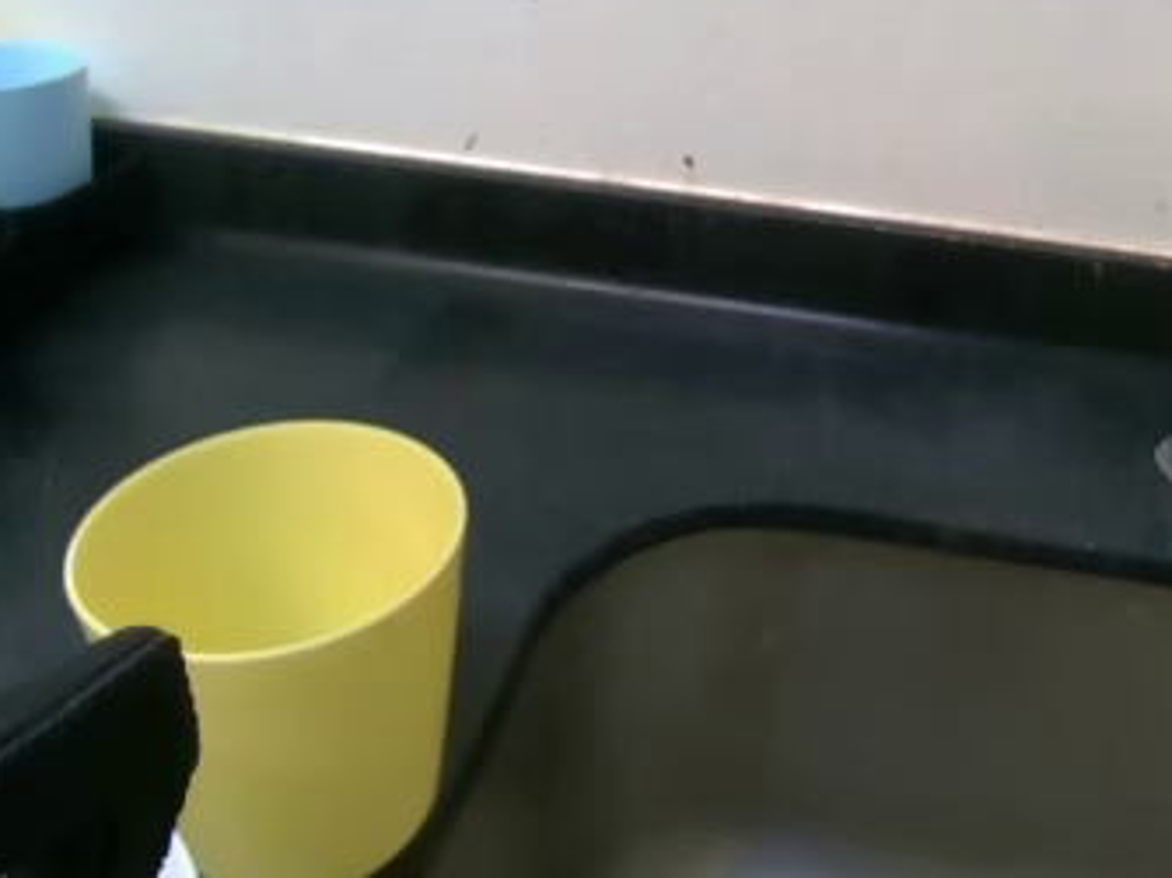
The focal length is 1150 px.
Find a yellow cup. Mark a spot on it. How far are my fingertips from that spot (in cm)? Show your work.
Where the fingertips would meet: at (760, 667), depth: about 9.9 cm
Yellow cup: at (267, 547), depth: about 26.9 cm
Ahead = object depth - fingertip depth = 26.9 - 9.9 = 17.0 cm
Right of the fingertips: about -11.6 cm
Down from the fingertips: about 2.4 cm
Distance = sqrt(ahead^2 + right^2 + down^2) = sqrt(17.0^2 + (-11.6)^2 + 2.4^2) = 20.7 cm
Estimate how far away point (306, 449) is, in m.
0.265
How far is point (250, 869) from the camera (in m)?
0.242
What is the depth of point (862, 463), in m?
0.415
